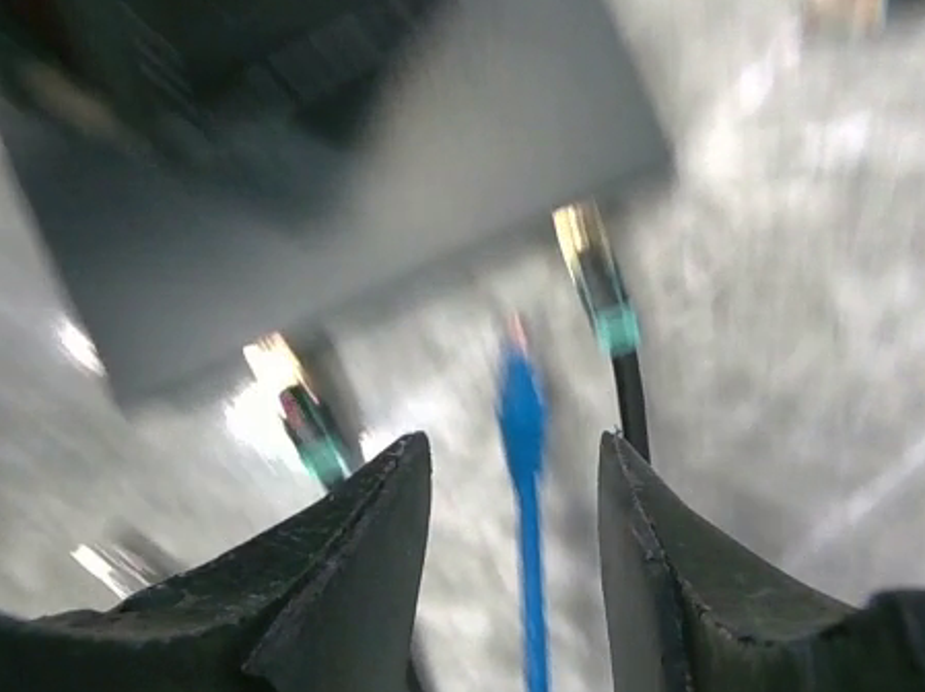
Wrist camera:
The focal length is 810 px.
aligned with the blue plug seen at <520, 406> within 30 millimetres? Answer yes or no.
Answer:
no
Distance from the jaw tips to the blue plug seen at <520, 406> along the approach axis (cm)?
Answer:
5.6
